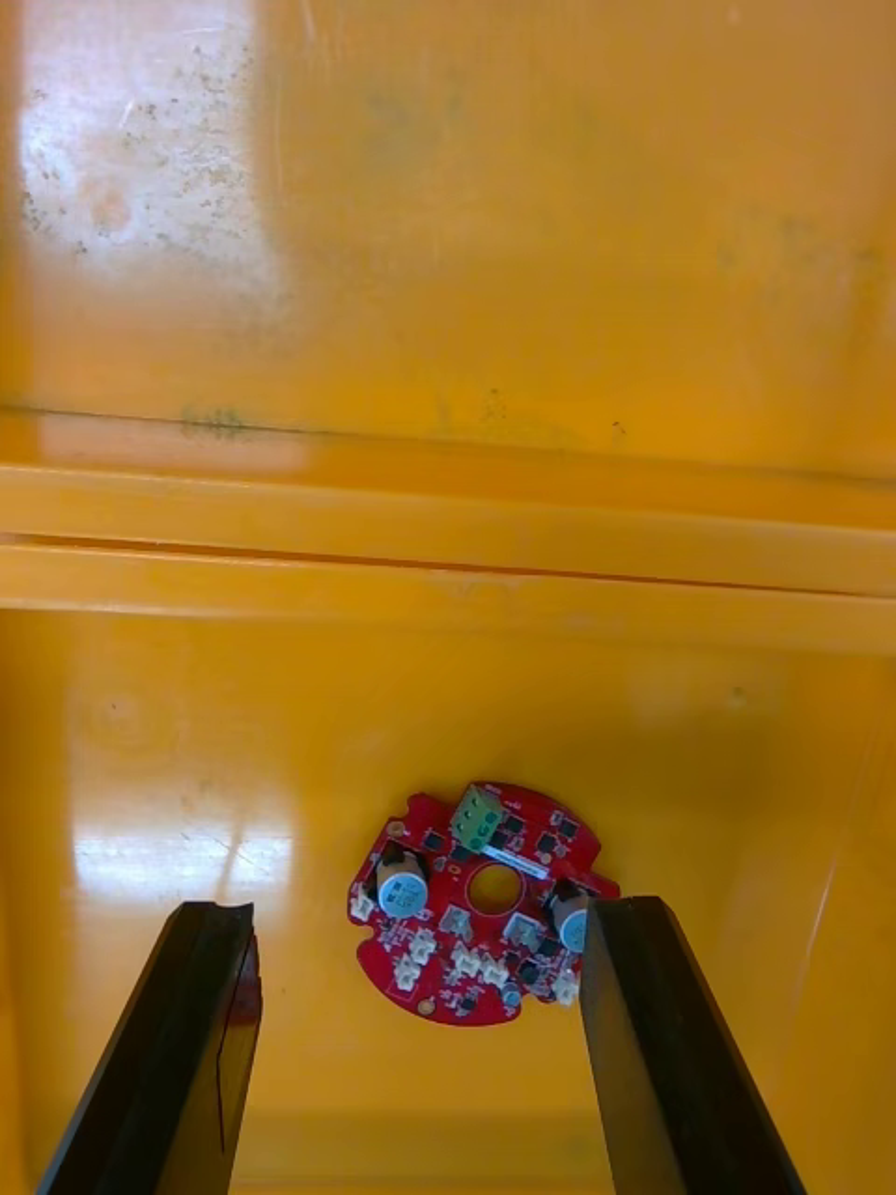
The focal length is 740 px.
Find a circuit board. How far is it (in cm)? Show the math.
Position in the image: (448, 956)
Endpoints: (430, 1019), (526, 790)
Size in pixels = √((526 - 430)² + (1019 - 790)²) = 248 px
Real size ≈ 9.1 cm
Depth = focal length × real size / size in pixels = 740 × 9.1 / 248 = 27.2 cm
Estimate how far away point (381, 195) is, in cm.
19.7
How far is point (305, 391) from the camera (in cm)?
21.1
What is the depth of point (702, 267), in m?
0.207
